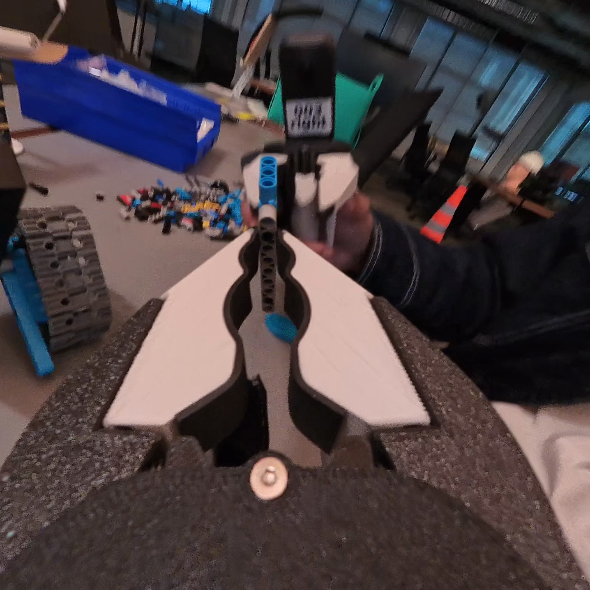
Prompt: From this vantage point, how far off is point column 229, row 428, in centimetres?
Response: 7.8

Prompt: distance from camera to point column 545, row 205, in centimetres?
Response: 313.5

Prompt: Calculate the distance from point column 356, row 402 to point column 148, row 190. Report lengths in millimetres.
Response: 461

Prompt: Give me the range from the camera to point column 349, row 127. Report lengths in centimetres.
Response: 135.8

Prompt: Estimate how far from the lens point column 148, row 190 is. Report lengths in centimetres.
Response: 43.9

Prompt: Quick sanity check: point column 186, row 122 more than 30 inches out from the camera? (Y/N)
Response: N

